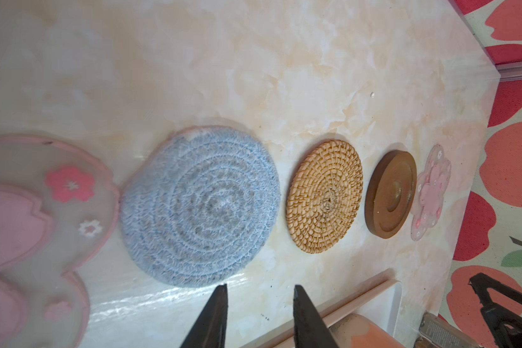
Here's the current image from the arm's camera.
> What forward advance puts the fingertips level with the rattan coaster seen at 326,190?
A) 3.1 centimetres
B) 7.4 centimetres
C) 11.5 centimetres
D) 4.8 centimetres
C
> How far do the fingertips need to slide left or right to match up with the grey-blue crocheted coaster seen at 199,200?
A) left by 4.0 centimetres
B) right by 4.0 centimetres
A
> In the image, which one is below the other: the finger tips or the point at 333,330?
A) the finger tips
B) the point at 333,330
B
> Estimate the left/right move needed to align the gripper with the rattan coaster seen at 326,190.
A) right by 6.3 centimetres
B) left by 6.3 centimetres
A
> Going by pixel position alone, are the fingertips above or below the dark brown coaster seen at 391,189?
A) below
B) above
A
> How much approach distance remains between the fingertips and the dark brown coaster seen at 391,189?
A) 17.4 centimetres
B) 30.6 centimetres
A
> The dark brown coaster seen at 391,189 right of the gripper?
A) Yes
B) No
A
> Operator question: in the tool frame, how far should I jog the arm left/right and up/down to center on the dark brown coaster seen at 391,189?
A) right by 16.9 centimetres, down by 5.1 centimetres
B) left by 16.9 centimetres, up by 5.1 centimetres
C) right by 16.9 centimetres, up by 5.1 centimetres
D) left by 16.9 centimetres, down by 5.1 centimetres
A
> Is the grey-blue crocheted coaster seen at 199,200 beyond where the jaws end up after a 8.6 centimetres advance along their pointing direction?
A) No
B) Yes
A
